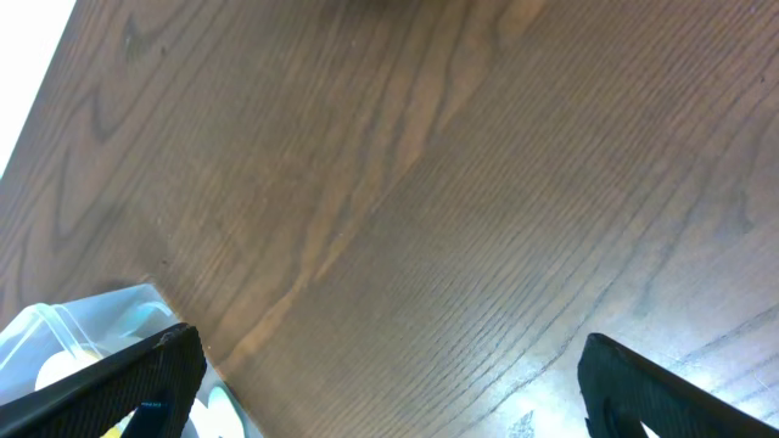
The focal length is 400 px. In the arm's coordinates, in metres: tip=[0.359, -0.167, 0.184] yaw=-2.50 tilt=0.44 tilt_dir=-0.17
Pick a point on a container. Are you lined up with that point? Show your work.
Container: at (73, 329)
Going straight down, the gripper lands at: (472, 237)
Gap right in the picture ≈ -0.275 m
Gap up in the picture ≈ -0.071 m
Picture right, in the arm's axes = (cos(yaw), sin(yaw)) = (cos(-2.50), sin(-2.50)) = (-0.801, -0.598)
Picture up, in the arm's axes = (-sin(yaw), cos(yaw)) = (0.598, -0.801)
Move = gap right · picture right + gap up · picture up = -0.275 · (-0.801, -0.598) + (-0.071) · (0.598, -0.801) = (0.178, 0.221) m
New position = tip + move = (0.359, -0.167) + (0.178, 0.221) = (0.537, 0.054) m
Distance to move = √(0.178² + 0.221²) = 0.284 m
Lined up (within 0.02 m)? 0.284 ≥ 0.02, so no
